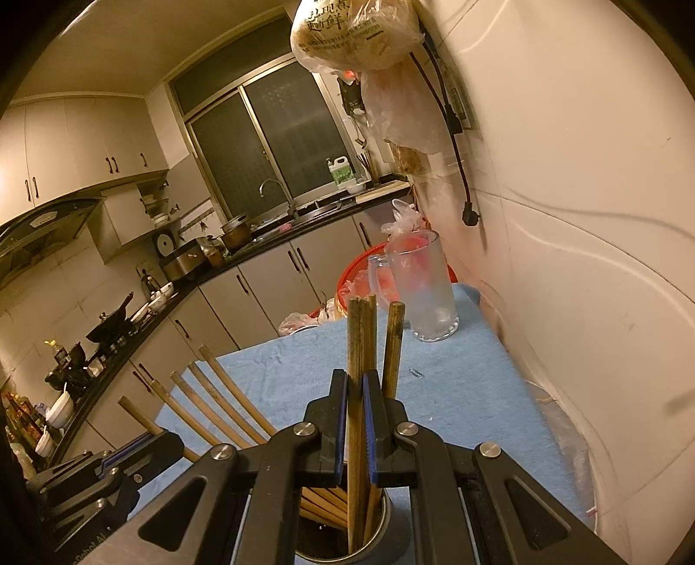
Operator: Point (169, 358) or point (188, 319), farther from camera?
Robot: Point (188, 319).
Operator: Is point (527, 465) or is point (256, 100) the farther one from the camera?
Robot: Point (256, 100).
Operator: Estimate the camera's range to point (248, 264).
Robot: 1.46 m.
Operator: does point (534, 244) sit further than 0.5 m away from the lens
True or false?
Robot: False.
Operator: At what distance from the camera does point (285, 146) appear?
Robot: 1.69 m.
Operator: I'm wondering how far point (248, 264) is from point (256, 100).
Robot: 1.32 m.
